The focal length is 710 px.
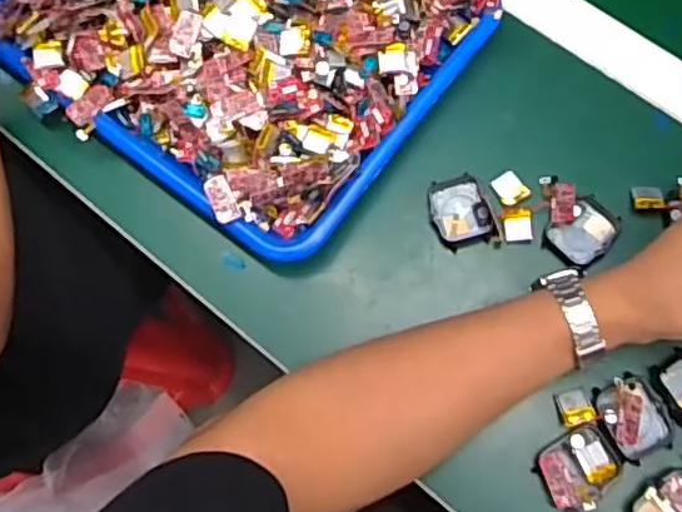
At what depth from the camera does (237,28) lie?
46.9 cm

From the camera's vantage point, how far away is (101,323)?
721 millimetres

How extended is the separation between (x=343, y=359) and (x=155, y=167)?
18.7 cm

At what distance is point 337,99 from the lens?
0.48 metres

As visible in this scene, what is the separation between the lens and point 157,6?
47.2 cm

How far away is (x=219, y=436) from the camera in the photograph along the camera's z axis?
0.38 meters

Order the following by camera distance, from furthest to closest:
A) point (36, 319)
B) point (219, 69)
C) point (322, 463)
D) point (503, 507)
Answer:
point (36, 319) > point (219, 69) > point (503, 507) > point (322, 463)

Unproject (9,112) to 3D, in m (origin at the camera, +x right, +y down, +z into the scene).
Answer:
(-0.236, -0.104, 0.526)

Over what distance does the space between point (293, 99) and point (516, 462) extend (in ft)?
0.89

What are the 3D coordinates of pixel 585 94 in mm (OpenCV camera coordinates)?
(169, -112, 473)

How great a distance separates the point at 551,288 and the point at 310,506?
6.99 inches

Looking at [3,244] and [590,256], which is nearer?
[590,256]

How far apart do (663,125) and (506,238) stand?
13.6 cm

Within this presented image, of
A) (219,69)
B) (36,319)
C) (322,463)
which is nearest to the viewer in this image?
(322,463)

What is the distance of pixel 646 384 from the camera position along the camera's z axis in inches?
16.46

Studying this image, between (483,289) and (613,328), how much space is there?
0.297 feet

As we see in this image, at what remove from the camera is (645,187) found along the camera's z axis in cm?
45.0

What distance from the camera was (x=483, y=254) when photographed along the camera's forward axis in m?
0.46

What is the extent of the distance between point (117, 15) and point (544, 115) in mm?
297

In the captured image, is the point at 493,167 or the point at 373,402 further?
the point at 493,167

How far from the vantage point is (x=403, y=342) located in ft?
1.33

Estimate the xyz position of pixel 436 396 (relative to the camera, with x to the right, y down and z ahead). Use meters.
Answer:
(0.051, 0.075, 0.381)

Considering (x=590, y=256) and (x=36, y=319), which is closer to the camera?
(x=590, y=256)
